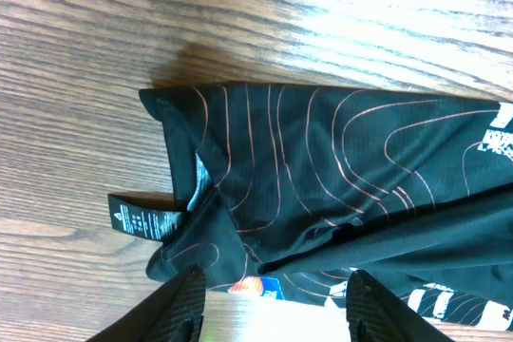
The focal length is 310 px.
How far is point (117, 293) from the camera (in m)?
0.24
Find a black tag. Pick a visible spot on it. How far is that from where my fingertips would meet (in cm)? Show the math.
Where the fingertips would meet: pixel (275, 281), depth ≈ 9.5 cm
Black tag: pixel (147, 223), depth ≈ 19.5 cm
Forward = object depth - fingertip depth = 19.5 - 9.5 = 10.0 cm
Right of the fingertips ≈ -8.2 cm
Down from the fingertips ≈ -0.1 cm
Distance = sqrt(forward^2 + right^2 + down^2) = sqrt(10.0^2 + (-8.2)^2 + (-0.1)^2) = 12.9 cm
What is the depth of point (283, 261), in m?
0.19
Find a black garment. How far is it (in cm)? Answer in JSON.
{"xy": [411, 186], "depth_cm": 17.3}
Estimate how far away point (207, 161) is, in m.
0.16
